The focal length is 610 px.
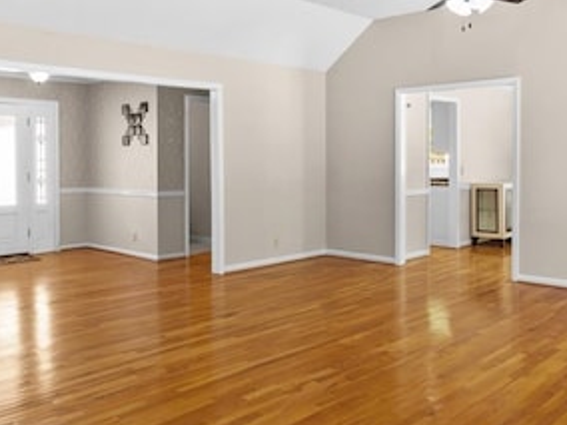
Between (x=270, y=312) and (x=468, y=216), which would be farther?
(x=468, y=216)

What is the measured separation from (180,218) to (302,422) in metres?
5.45

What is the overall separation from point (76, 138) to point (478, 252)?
19.7 ft

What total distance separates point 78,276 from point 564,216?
17.1 ft

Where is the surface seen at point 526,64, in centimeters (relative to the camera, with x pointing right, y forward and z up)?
(249, 660, 156)

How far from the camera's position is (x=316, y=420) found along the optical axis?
10.6 ft

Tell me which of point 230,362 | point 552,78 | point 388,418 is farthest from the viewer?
point 552,78

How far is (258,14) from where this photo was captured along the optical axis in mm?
6504

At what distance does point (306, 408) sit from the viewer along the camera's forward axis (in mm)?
3387

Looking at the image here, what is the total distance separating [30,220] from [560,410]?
7124 millimetres

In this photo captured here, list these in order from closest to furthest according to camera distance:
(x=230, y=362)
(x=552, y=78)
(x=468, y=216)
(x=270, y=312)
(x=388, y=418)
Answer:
(x=388, y=418) < (x=230, y=362) < (x=270, y=312) < (x=552, y=78) < (x=468, y=216)

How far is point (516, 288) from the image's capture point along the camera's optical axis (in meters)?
6.53

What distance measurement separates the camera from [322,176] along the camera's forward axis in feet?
27.5

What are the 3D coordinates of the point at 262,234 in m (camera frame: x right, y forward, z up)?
(-0.29, 7.65, -0.26)

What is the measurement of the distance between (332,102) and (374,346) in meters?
4.47

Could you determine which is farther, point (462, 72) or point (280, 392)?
point (462, 72)

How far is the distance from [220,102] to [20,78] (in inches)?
126

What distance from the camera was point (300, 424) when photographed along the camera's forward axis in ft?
10.4

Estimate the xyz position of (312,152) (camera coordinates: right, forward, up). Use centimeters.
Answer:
(35, 824, 82)

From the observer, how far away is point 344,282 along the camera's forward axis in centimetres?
673

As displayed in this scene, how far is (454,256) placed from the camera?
8567 millimetres

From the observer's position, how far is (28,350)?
421cm

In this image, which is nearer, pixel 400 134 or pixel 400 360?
pixel 400 360
